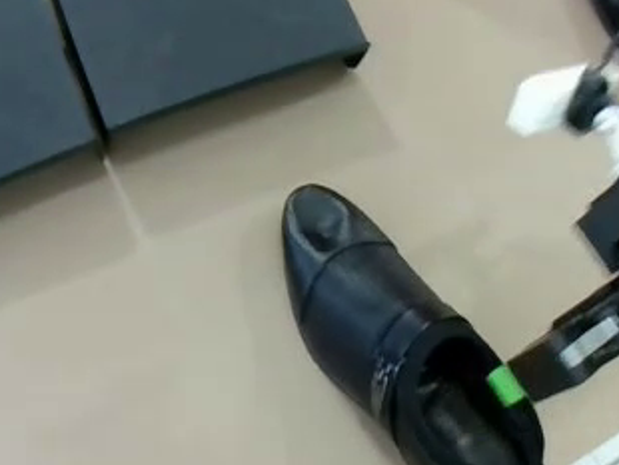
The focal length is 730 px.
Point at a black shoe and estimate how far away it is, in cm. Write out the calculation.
Position in the image: (390, 344)
Edges: (351, 397), (452, 309)
Size in the image = √((452 − 351)² + (397 − 309)²) = 134 px
Physical size ≈ 9.0 cm
Distance = focal length × physical size / size in the image = 730 × 9.0 / 134 = 49.0 cm
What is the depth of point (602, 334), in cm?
32.1
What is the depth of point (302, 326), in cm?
51.7
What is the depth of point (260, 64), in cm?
51.4
